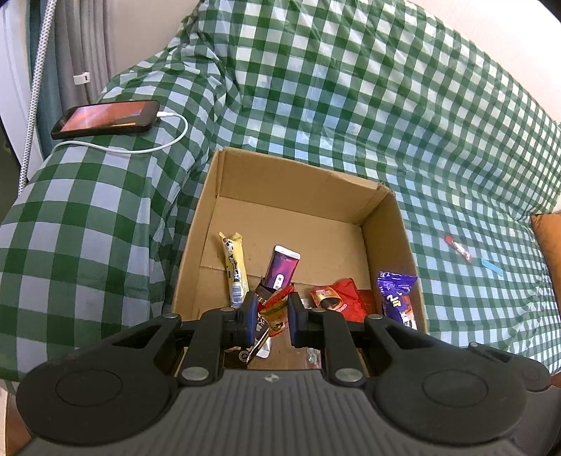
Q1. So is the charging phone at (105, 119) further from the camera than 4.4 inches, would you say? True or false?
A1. True.

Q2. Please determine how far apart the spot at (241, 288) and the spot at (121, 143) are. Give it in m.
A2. Roughly 0.240 metres.

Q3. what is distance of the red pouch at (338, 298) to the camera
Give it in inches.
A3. Roughly 13.8 inches.

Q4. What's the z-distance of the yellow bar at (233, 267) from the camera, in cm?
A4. Roughly 32.6 centimetres.

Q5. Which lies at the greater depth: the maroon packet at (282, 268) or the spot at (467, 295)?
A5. The spot at (467, 295).

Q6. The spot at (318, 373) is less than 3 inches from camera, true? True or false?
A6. True.

